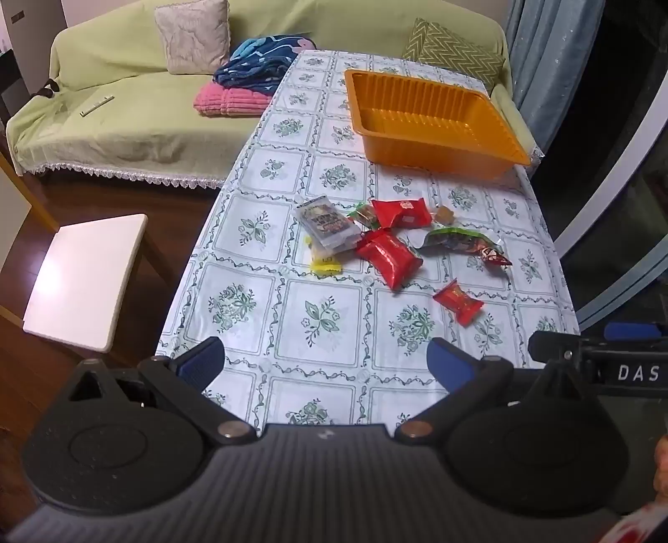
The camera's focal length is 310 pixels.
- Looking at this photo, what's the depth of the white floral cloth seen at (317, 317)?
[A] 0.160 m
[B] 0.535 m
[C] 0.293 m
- [C]
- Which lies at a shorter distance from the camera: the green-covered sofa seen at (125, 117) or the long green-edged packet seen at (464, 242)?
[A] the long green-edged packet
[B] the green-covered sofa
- [A]
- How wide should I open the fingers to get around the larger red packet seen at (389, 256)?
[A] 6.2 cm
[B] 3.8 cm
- [B]
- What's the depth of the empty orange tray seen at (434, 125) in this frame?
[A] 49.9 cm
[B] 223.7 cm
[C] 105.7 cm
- [A]
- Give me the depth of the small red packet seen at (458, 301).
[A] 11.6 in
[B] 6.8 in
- [A]
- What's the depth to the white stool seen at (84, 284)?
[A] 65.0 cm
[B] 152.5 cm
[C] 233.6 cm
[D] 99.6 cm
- [A]
